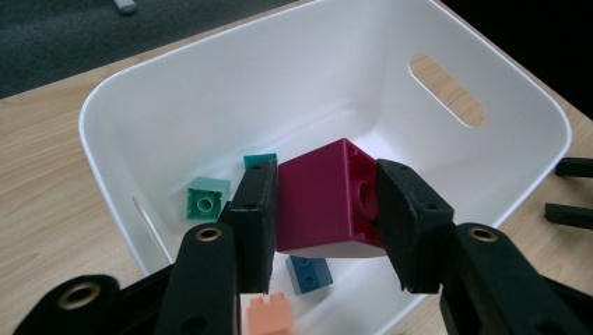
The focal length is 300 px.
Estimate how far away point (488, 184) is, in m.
0.242
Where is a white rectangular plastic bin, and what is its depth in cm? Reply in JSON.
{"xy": [448, 150], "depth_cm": 28.3}
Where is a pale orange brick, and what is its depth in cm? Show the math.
Location: (270, 314)
Endpoints: (246, 314), (291, 314)
Size in the image = 291 - 246 = 45 px
True size ~ 3.3 cm
Distance = focal length * true size / size in the image = 300 * 3.3 / 45 = 22.0 cm
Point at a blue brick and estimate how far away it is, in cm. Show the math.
Location: (312, 272)
Endpoints: (291, 276), (328, 266)
Size in the image = sqrt((328 - 291)**2 + (276 - 266)**2) = 38 px
True size ~ 3.2 cm
Distance = focal length * true size / size in the image = 300 * 3.2 / 38 = 25.3 cm
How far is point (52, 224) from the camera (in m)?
0.261
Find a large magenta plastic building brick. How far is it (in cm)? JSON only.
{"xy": [318, 200], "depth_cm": 9.7}
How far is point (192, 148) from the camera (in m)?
0.253
